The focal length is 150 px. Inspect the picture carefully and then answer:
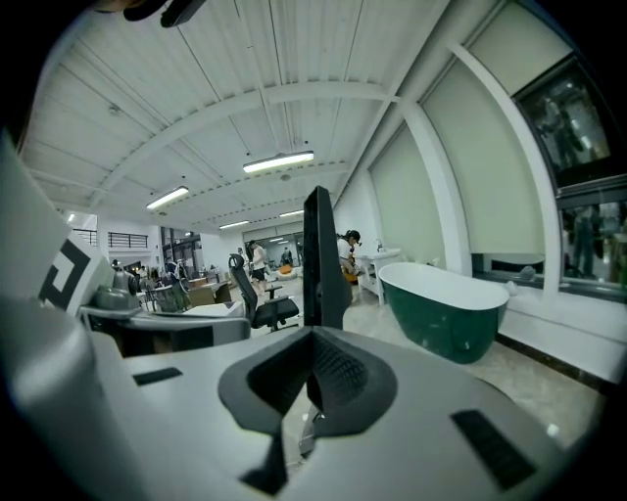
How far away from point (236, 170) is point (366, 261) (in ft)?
9.781

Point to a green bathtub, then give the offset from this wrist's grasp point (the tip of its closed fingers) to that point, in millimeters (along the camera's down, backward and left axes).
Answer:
(446, 307), offset (313, -648, -879)

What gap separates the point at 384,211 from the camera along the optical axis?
256.7 centimetres

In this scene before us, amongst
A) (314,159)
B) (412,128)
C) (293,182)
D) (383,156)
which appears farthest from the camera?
(293,182)

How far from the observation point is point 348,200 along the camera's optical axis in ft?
12.851

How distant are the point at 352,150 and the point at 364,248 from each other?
7.085 ft

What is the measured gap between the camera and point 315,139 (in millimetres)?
2147

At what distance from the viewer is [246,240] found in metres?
4.542

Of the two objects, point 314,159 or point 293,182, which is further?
point 293,182

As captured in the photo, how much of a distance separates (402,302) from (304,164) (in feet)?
9.940

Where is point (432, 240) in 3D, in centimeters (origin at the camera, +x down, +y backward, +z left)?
(-15.4, -156.0, -147.2)

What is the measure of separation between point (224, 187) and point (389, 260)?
3638 millimetres

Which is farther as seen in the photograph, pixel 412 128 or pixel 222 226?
pixel 222 226

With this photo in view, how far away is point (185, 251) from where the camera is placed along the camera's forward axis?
13.686ft

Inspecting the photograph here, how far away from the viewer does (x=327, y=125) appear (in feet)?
6.116

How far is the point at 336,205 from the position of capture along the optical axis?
489.4 centimetres

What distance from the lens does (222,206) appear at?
3760 mm

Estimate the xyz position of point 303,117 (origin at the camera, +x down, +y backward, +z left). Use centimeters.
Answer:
(-189.0, -164.7, 15.8)
